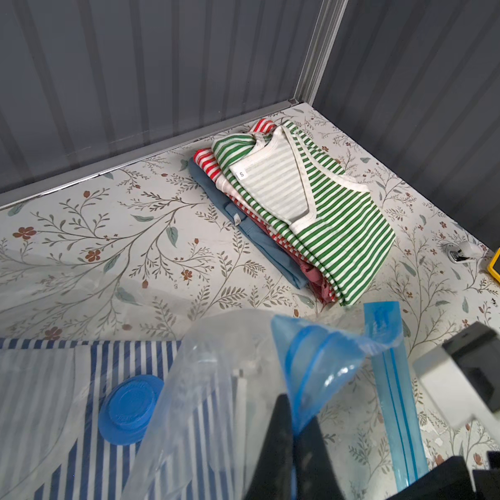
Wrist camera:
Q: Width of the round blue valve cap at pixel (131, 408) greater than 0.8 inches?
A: Yes
